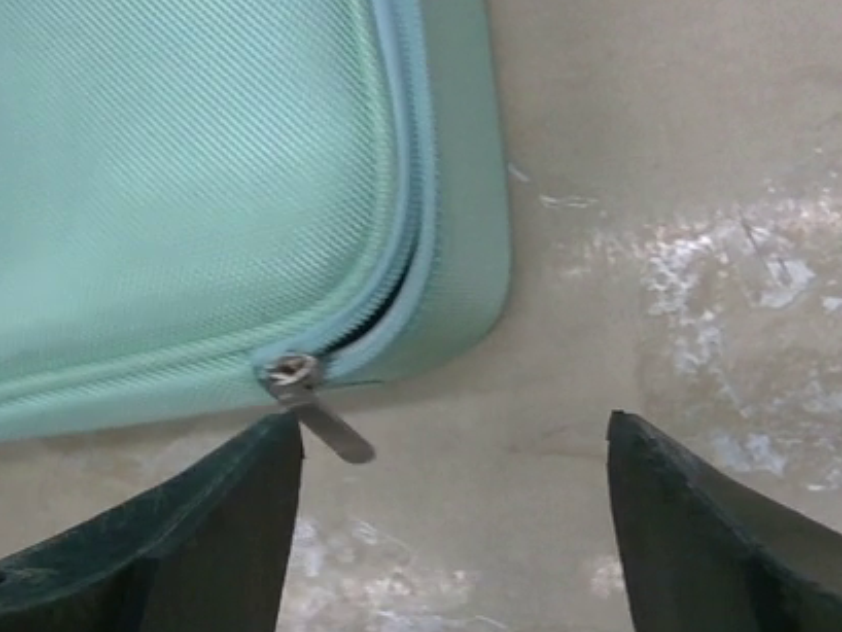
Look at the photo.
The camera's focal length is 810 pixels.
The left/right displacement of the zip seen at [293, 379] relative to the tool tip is 3.5 cm to the left.
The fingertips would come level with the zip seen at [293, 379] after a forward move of 2.5 cm.
